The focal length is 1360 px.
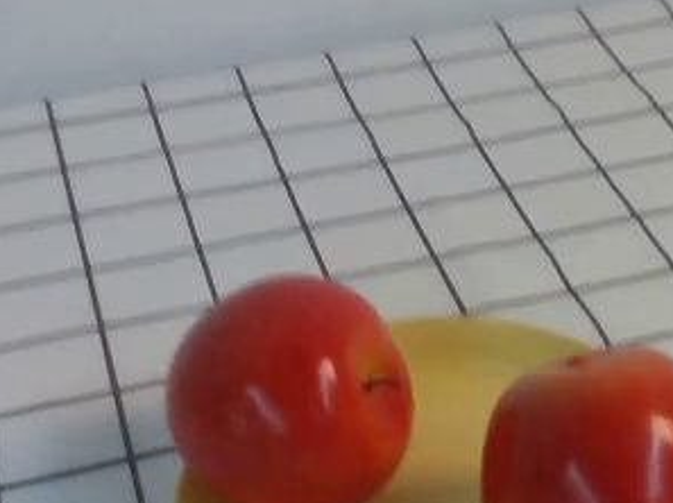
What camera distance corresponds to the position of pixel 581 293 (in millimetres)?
555

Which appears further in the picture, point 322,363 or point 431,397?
point 431,397

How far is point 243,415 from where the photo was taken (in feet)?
1.404

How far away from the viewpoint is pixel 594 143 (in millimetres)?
636

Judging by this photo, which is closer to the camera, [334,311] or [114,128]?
[334,311]

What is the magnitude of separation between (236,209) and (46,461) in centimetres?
16.0

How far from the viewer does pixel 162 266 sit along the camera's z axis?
0.596 metres

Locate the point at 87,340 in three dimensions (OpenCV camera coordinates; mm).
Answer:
(-100, 36, 562)

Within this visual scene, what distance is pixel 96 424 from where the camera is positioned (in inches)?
20.59

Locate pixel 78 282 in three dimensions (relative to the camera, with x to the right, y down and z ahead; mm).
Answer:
(-109, 13, 593)

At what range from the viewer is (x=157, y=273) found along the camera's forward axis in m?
0.592

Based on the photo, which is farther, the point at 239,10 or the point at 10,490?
the point at 239,10

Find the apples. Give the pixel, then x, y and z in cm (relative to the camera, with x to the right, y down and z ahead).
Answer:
(288, 393), at (-1.5, 4.4, 42.5)

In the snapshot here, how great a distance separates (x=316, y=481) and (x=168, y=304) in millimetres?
162

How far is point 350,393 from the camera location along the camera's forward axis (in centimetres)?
43.0

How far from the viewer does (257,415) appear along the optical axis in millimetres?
427

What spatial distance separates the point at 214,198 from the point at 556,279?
0.541 ft

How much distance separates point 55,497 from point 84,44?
291 millimetres
